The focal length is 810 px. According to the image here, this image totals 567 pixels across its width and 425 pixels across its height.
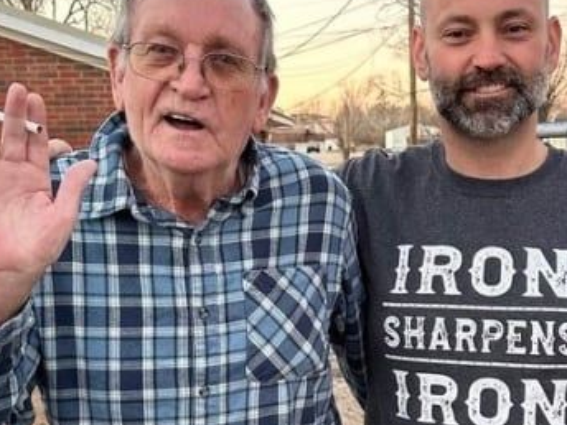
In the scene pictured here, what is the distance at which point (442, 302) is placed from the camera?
66.3 inches

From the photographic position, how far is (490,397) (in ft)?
5.33

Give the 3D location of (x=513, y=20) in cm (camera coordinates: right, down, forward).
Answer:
(51, -42, 175)

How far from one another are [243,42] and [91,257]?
0.52m

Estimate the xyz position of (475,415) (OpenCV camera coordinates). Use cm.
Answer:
(39, 42, 163)

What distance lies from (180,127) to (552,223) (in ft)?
2.65

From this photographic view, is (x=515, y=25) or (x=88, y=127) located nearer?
(x=515, y=25)

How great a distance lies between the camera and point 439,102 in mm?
1787

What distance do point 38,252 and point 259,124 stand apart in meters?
0.60

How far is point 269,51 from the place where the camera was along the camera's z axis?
5.75ft

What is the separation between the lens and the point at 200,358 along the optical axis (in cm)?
158

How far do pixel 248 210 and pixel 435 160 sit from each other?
48cm

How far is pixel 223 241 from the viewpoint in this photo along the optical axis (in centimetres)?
166

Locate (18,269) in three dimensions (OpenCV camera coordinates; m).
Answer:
(-0.42, 0.09, 1.33)

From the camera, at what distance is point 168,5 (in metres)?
1.61

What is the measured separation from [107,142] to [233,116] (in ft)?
0.99

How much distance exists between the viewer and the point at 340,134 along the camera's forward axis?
65645 millimetres

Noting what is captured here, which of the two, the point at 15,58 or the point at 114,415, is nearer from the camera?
the point at 114,415

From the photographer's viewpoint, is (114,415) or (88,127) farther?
(88,127)

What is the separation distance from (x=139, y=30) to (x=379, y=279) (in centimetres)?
72

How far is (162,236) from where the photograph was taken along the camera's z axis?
163cm
